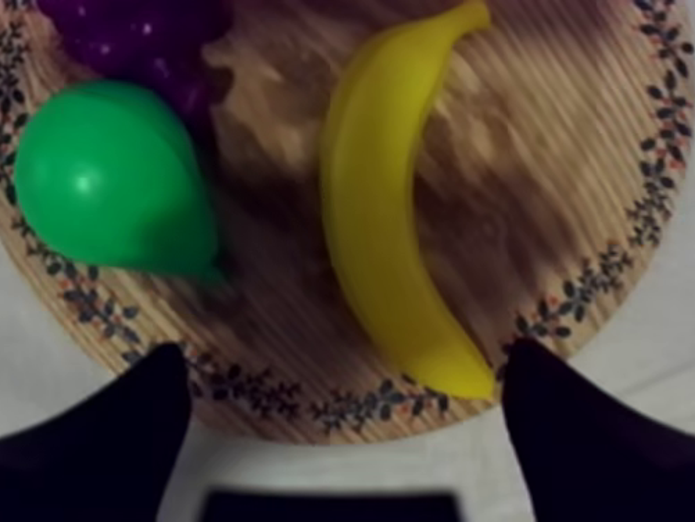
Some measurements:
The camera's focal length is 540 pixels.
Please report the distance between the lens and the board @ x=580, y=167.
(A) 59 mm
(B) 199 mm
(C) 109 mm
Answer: B
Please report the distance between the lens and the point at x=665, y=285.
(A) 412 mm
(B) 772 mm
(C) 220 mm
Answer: C
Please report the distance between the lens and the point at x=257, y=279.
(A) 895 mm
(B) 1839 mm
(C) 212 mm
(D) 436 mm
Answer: C
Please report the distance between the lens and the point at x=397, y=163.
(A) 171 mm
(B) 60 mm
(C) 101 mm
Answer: A
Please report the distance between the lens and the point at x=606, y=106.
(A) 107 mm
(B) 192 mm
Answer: B
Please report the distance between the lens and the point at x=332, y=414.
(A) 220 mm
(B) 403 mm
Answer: A
